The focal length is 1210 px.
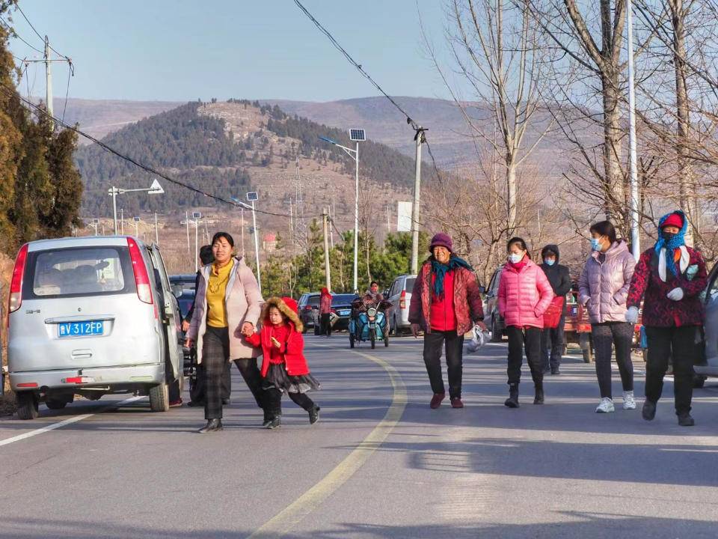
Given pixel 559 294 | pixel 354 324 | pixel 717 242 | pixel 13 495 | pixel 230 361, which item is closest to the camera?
pixel 13 495

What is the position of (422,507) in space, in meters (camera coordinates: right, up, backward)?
(0.38, -1.43, -7.28)

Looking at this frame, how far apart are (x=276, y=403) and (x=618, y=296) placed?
3735 millimetres

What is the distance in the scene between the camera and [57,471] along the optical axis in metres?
9.41

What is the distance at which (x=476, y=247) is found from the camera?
49.7m

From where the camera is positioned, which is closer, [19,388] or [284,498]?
[284,498]

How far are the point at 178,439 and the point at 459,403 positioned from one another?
3510 millimetres

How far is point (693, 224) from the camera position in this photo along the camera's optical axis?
74.6 feet

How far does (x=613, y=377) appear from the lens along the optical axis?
58.4 feet

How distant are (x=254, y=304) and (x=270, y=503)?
14.3ft

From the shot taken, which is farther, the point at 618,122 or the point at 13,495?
the point at 618,122

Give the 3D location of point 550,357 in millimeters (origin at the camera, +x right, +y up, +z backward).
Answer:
(3007, -1378, -18984)

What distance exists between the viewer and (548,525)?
6668mm

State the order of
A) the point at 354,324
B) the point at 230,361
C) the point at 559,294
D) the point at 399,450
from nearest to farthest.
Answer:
1. the point at 399,450
2. the point at 230,361
3. the point at 559,294
4. the point at 354,324

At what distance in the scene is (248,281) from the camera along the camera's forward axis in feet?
38.7

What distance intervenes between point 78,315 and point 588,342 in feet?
37.7

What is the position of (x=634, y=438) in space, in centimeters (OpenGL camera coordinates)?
(235, -144, -1034)

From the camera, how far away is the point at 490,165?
4750 cm

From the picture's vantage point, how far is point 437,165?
58625mm

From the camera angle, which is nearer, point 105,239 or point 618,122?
point 105,239

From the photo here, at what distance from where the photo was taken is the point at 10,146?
2830 cm

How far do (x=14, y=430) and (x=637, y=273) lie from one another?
653cm

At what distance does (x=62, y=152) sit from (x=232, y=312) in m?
25.0
